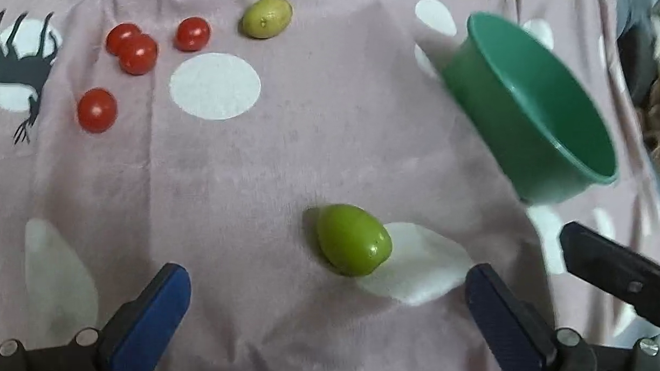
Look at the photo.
Question: Pulled directly away from the camera, would the green fruit @ 353,240 lead the way ahead of the yellowish fruit @ 267,16?
Answer: No

Question: If the picture were mirrored top-to-bottom, would the yellowish fruit @ 267,16 then sit nearer the top edge than the green fruit @ 353,240?
Answer: No

Question: If the items were listed from top to bottom as they appear in the image, would the yellowish fruit @ 267,16 come before the green fruit @ 353,240?
Answer: Yes

